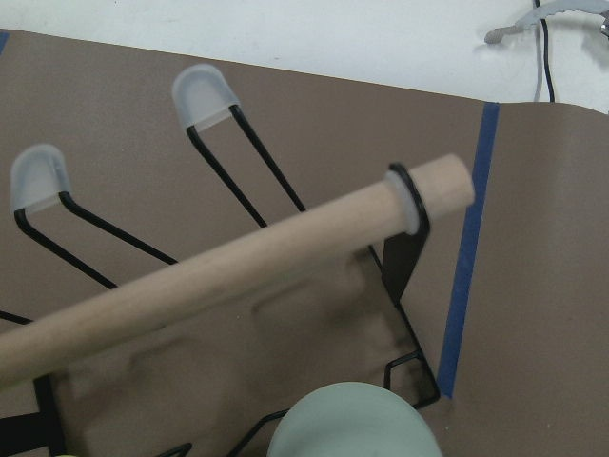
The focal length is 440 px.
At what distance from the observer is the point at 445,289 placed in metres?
0.275

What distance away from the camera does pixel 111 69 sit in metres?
0.354

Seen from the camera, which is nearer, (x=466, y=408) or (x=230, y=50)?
(x=466, y=408)

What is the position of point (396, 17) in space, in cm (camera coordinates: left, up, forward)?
(-9.6, 22.3, 46.2)

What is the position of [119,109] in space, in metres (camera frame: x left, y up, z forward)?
(0.143, 0.094, 0.342)

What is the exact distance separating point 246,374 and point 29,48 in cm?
32.8

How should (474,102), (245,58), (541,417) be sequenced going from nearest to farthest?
(541,417) < (474,102) < (245,58)

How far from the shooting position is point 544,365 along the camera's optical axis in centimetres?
25.5

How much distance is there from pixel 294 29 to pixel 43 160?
1.266 ft

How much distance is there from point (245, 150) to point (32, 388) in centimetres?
21.3

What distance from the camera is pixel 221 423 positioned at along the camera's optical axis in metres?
0.267

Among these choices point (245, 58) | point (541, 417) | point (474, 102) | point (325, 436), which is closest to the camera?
point (325, 436)

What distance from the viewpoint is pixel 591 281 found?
0.868ft

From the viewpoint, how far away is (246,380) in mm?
273

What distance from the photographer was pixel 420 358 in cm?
25.6

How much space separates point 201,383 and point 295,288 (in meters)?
0.083

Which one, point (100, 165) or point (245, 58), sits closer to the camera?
point (100, 165)

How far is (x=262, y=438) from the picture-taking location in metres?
0.262

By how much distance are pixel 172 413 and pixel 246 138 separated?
0.625ft

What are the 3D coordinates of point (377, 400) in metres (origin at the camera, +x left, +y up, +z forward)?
(-0.027, -0.062, 0.163)

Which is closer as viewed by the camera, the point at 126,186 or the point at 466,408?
the point at 466,408

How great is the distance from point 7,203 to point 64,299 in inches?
3.69

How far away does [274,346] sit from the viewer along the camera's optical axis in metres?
0.276
